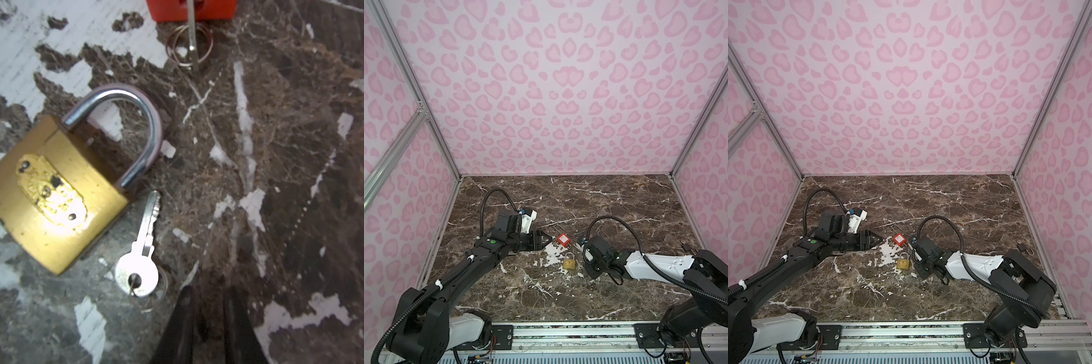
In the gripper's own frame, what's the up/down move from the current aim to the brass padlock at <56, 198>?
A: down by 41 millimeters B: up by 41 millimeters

B

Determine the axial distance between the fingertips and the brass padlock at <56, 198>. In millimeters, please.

10 millimeters

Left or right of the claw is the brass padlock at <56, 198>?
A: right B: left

B

